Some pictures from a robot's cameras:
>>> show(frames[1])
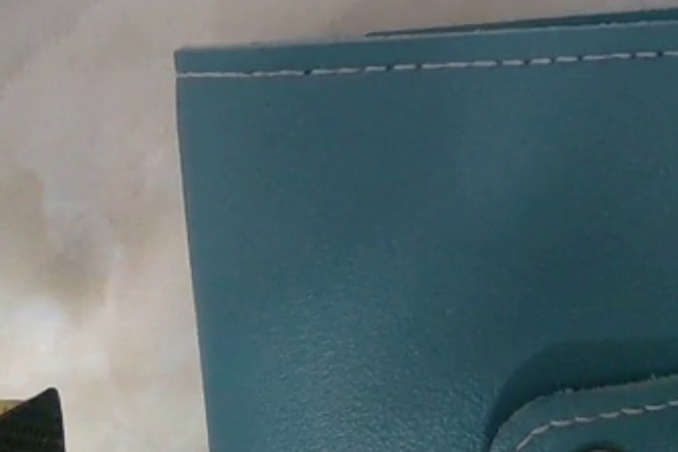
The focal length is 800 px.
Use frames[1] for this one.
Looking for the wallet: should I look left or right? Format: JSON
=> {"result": "right"}
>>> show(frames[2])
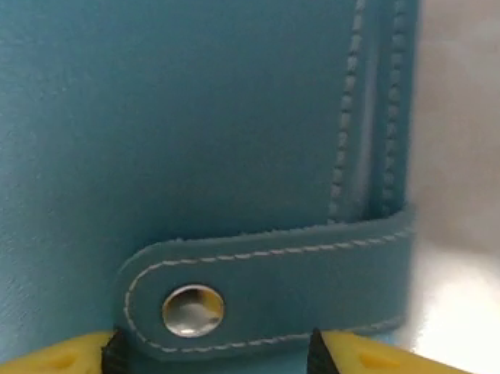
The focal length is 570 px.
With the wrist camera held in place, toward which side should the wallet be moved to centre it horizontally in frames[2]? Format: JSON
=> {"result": "right"}
